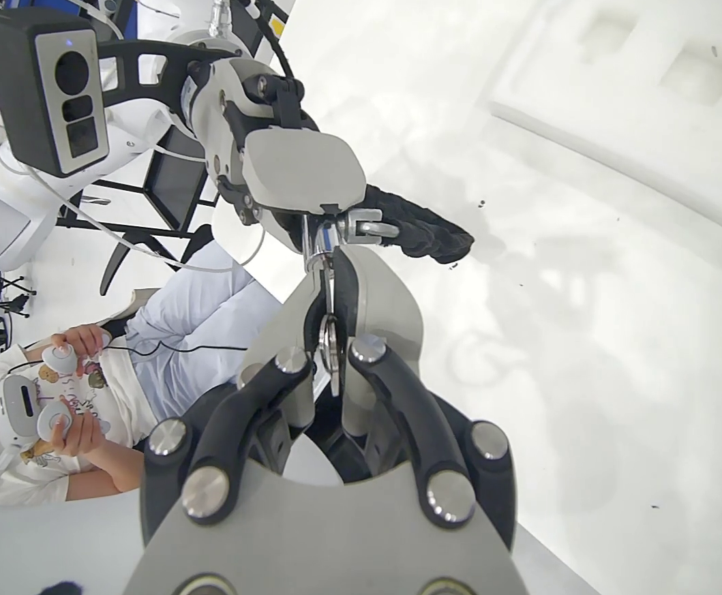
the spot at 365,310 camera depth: 0.10 m.
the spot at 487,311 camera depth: 0.40 m.
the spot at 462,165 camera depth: 0.41 m.
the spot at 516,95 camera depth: 0.33 m.
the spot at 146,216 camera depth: 1.97 m.
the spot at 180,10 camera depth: 0.21 m.
